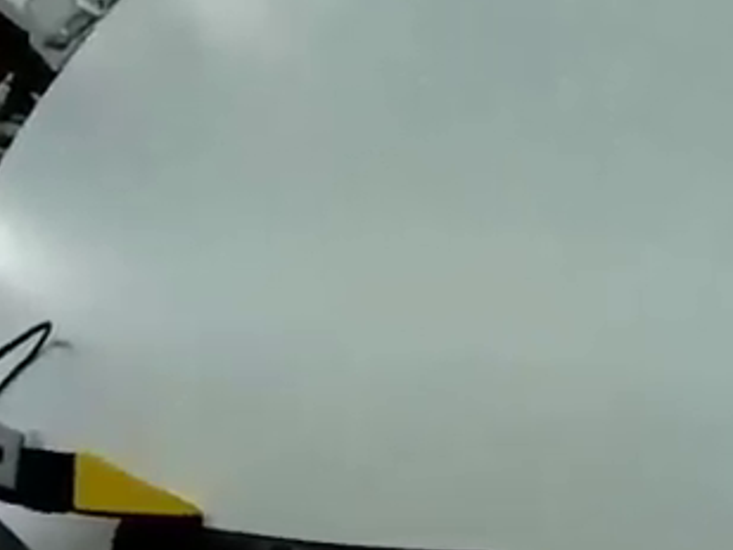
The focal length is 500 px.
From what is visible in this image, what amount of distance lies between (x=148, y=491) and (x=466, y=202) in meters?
0.157

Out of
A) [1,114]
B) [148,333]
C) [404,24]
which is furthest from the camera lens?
[1,114]

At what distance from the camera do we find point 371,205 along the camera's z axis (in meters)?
0.204

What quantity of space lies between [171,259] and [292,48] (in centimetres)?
16.5

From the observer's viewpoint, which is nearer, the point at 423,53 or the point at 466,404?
the point at 466,404

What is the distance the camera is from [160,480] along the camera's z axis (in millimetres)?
186

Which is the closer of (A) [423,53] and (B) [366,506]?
(B) [366,506]

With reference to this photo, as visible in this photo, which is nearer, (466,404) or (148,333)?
(466,404)

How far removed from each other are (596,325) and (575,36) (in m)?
0.147

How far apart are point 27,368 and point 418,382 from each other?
292mm

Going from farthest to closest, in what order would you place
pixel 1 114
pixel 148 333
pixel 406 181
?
pixel 1 114
pixel 148 333
pixel 406 181

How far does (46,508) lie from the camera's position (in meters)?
0.133

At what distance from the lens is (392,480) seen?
0.471 feet

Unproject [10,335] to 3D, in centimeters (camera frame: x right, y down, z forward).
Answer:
(-29.0, 3.7, 33.3)

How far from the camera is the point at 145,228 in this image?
28.6 centimetres

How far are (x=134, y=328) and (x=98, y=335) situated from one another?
36 millimetres

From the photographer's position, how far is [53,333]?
29.1 cm

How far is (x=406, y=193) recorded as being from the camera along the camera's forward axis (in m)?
0.199

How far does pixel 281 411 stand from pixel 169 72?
0.367m

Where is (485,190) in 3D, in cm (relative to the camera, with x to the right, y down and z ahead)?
(4.4, -3.2, 18.2)

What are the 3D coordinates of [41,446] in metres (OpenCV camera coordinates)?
(-0.196, 0.096, 0.241)

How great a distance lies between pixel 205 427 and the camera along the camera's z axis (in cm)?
18.8

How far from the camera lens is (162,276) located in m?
0.252
